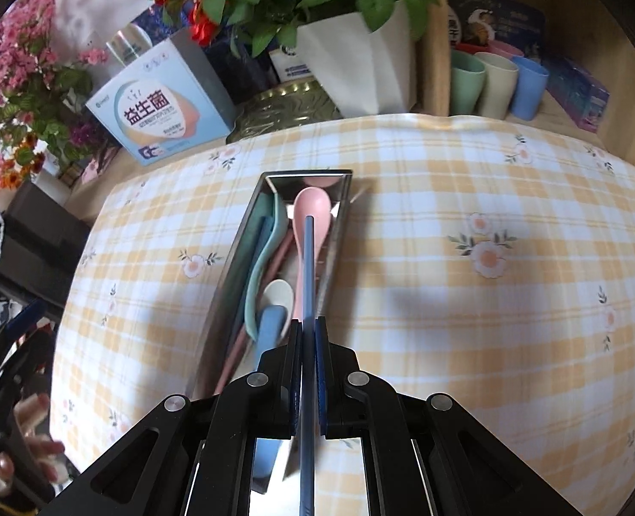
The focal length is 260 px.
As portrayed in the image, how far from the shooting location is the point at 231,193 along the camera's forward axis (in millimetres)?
321

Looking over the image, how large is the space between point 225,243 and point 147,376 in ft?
0.592

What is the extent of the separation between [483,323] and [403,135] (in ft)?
0.752

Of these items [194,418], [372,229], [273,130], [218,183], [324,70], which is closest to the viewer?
[194,418]

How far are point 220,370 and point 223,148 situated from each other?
33.2cm

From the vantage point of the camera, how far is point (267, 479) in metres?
0.144

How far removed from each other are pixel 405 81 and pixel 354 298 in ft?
0.920

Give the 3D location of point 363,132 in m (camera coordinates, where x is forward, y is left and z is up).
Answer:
(0.303, -0.058, 0.158)

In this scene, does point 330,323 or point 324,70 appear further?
point 324,70

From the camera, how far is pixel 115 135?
0.411 meters

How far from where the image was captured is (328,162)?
0.302 m

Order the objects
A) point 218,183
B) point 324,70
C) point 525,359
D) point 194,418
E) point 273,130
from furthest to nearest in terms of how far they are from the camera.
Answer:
point 273,130, point 218,183, point 324,70, point 525,359, point 194,418

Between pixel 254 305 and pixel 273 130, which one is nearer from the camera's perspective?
pixel 254 305

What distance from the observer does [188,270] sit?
0.281m

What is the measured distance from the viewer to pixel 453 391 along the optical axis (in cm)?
16.5

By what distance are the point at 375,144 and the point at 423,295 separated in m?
0.189

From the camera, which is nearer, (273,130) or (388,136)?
(388,136)

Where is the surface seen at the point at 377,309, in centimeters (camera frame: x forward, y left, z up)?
(21.1, -5.0, -4.2)

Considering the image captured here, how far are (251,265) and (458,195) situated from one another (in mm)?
219

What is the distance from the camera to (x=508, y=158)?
0.245 meters

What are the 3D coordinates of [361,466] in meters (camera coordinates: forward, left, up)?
(0.153, -0.036, -0.159)

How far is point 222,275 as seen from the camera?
0.704 ft

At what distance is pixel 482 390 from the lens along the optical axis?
0.517 ft
